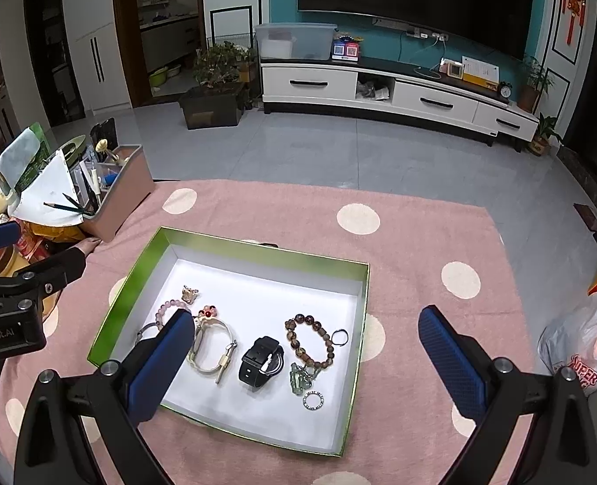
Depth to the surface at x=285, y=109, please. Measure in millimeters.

The surface at x=285, y=109 appears at a camera distance of 1697 mm.

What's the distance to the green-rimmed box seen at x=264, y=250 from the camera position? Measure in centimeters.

Along the camera's viewing axis, the green-rimmed box seen at x=264, y=250 is 31.8 cm out.

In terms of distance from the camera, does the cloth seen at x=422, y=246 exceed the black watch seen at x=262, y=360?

yes

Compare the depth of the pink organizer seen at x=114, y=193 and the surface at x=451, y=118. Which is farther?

Ranking the pink organizer seen at x=114, y=193 and the surface at x=451, y=118 by depth, the farther comes out as the surface at x=451, y=118.

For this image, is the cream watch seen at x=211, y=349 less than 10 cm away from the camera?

no

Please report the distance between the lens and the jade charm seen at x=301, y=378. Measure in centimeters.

The distance from the camera to the jade charm seen at x=301, y=378 is 27.1 cm.

